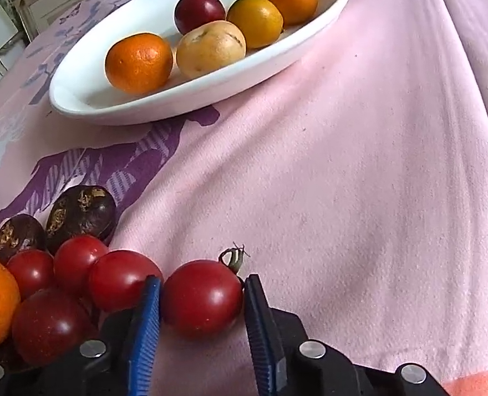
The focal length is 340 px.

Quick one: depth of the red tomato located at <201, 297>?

10.9 cm

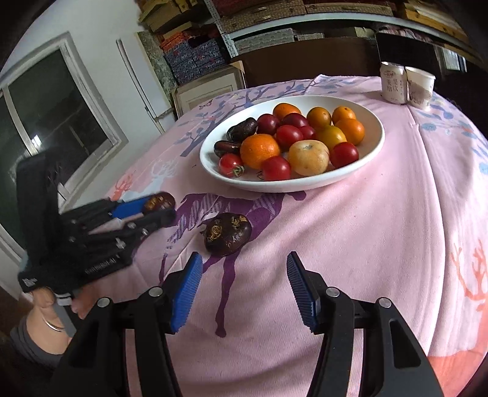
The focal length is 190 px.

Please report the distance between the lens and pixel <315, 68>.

83.4 cm

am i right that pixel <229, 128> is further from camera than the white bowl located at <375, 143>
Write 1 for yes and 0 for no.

1

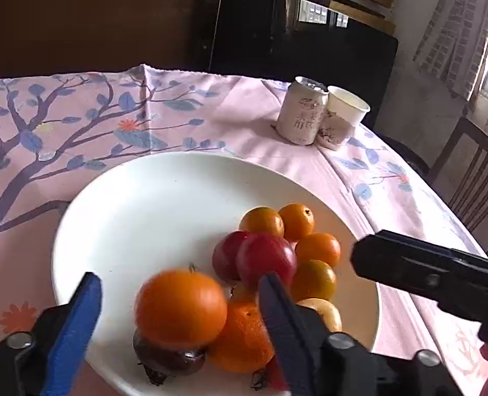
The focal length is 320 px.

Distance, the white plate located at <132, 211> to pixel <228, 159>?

11.8 cm

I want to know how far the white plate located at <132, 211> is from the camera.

25.9 cm

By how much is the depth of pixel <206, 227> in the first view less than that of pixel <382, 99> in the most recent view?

141.0 cm

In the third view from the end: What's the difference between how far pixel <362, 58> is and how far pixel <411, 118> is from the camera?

3.9 cm

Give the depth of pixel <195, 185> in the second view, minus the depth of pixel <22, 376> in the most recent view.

21.6 cm

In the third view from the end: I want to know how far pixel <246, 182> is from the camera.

16.4 cm

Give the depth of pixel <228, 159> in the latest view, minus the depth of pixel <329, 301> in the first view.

21.3 cm

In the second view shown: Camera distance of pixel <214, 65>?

111.1 cm

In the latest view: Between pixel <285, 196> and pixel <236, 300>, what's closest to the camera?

Pixel <236, 300>

